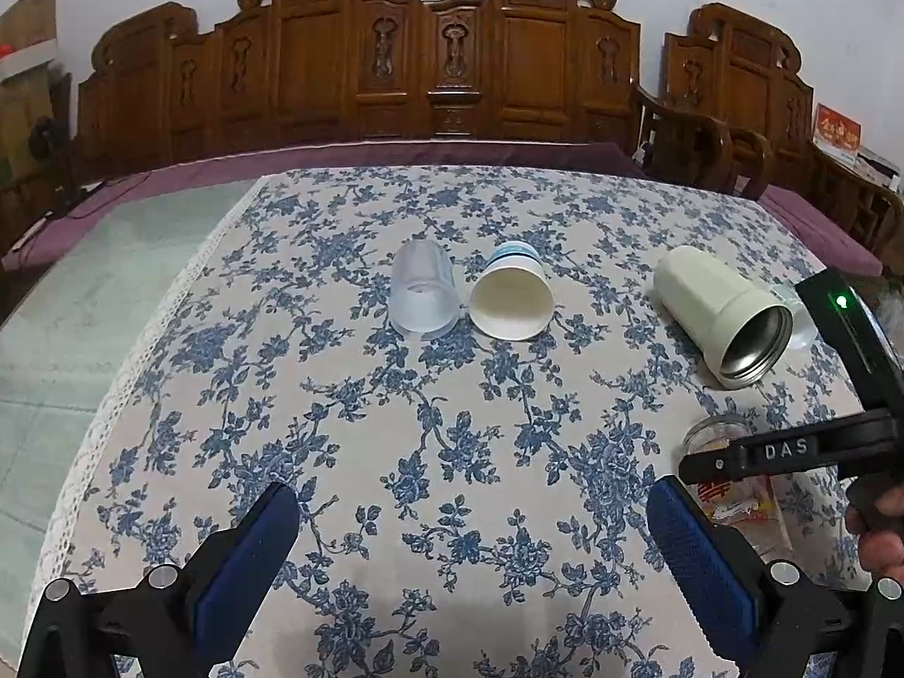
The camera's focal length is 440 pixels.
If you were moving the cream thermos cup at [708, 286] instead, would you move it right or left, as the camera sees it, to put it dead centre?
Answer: left
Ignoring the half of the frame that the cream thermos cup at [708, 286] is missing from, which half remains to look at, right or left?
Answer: right
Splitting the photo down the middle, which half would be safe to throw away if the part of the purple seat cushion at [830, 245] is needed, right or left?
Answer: left
